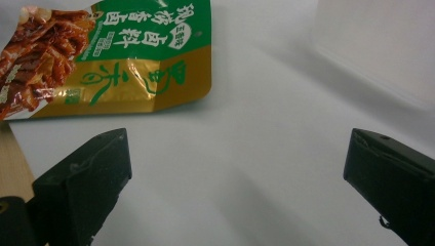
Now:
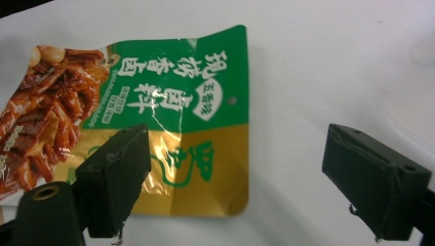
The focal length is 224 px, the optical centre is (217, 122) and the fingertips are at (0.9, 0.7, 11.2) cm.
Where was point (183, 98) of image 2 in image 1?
[160, 38]
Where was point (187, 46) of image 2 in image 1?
[161, 3]
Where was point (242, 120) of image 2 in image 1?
[207, 43]
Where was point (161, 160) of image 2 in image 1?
[144, 78]
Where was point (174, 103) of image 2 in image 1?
[153, 41]
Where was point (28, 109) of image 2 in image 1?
[23, 53]
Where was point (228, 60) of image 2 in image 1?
[195, 9]
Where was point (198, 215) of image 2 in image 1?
[174, 106]
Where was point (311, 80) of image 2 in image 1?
[261, 25]
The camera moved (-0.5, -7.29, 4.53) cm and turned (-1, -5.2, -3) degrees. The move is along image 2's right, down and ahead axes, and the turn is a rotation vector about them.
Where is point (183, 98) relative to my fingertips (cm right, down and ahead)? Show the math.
In image 1: (160, 38)
Lens distortion: small
Corrected for the turn = (160, 38) rotated by (1, 5.2, 3) degrees = (185, 33)
Shift in y = 33 − 98 = -65 px
Pixels from centre = 33 − 122 = -89 px
Depth = (focal length × move down − pixels from centre × move ahead) / shift = (224 × (-7.29) − (-89) × 4.53) / (-65) = (-1632.96 − (-403.17)) / (-65) = -1229.79 / (-65) = 18.9 cm
Right of the camera = (x − centre x) × depth / focal length = (183 − 217) × 18.9 / 224 = -2.9 cm
Down from the camera = (y − centre y) × depth / focal length = (98 − 122) × 18.9 / 224 = -2.0 cm
Offset = (right, down, depth) − fingertips = (-2.9, -2.0, 18.9) − (0.9, 0.7, 11.2) = (-3.8, -2.7, 7.7) cm
Between the fingers? no
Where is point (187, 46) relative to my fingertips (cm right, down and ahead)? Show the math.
In image 1: (161, 3)
Lens distortion: small
Corrected for the turn = (161, 3) rotated by (1, 5.2, 3) degrees = (188, -2)
Shift in y = -2 − 46 = -48 px
Pixels from centre = -2 − 122 = -124 px
Depth = (focal length × move down − pixels from centre × move ahead) / shift = (224 × (-7.29) − (-124) × 4.53) / (-48) = (-1632.96 − (-561.72)) / (-48) = -1071.24 / (-48) = 22.3 cm
Right of the camera = (x − centre x) × depth / focal length = (187 − 217) × 22.3 / 224 = -3.0 cm
Down from the camera = (y − centre y) × depth / focal length = (46 − 122) × 22.3 / 224 = -7.6 cm
Offset = (right, down, depth) − fingertips = (-3.0, -7.6, 22.3) − (0.9, 0.7, 11.2) = (-3.9, -8.3, 11.1) cm
Between the fingers? no
